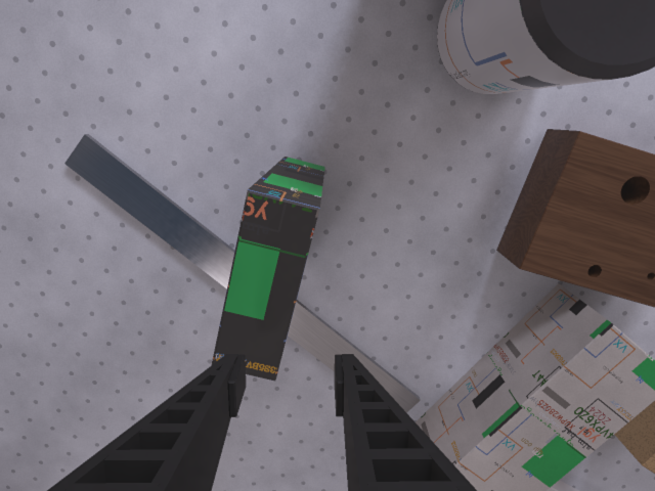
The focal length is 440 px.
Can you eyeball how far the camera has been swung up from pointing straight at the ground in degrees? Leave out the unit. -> 17
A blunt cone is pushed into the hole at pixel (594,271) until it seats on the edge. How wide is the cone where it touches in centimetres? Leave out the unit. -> 0.8
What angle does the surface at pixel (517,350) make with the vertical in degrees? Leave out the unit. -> 0
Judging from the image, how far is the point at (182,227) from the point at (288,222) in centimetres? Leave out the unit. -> 15.1
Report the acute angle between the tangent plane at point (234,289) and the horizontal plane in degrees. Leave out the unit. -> 1
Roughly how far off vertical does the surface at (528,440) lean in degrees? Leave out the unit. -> 90
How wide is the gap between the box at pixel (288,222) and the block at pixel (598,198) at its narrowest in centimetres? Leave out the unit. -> 12.2
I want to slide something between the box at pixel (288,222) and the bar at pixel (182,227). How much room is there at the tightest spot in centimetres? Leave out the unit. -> 0.5
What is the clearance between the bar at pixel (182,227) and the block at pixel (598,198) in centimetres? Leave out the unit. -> 11.3
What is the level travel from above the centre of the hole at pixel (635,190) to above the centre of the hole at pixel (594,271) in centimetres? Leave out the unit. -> 4.9
